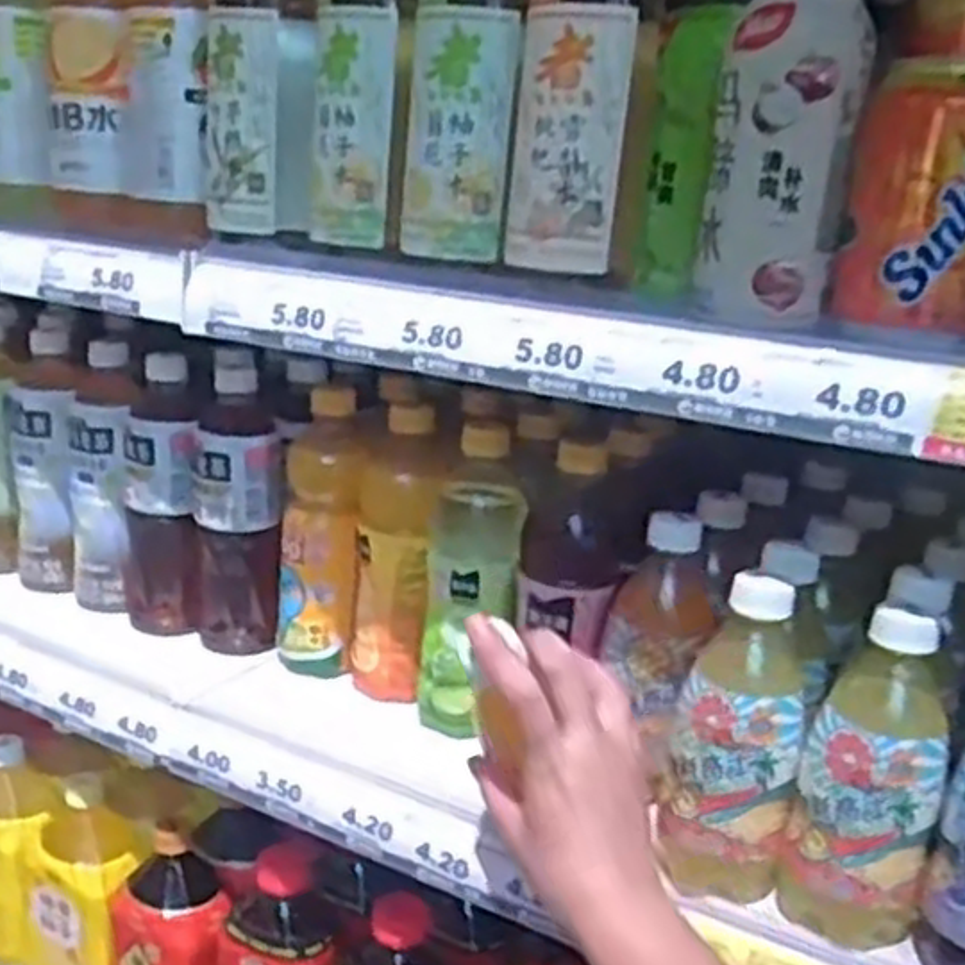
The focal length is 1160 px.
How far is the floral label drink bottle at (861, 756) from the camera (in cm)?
58.6
